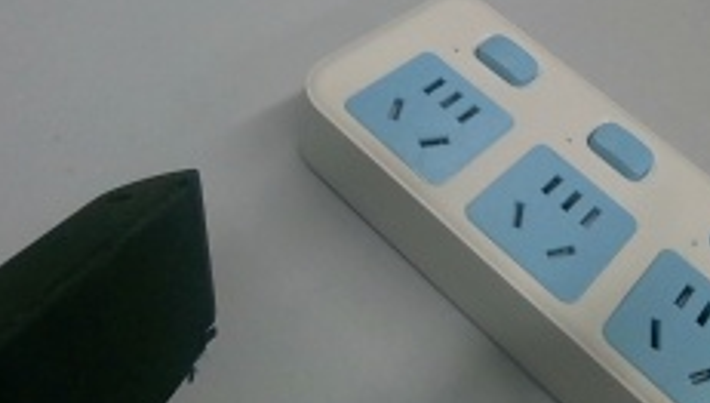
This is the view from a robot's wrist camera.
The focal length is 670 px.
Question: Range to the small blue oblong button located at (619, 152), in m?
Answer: It's roughly 0.18 m from the lens.

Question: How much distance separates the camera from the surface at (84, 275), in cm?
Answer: 7 cm, roughly.

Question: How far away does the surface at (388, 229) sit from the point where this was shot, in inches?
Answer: I'd say 7 in.

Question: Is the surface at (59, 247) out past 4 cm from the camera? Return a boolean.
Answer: true

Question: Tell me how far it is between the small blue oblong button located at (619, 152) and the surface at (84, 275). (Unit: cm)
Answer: Close to 15 cm.

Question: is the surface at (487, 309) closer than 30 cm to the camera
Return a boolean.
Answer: true

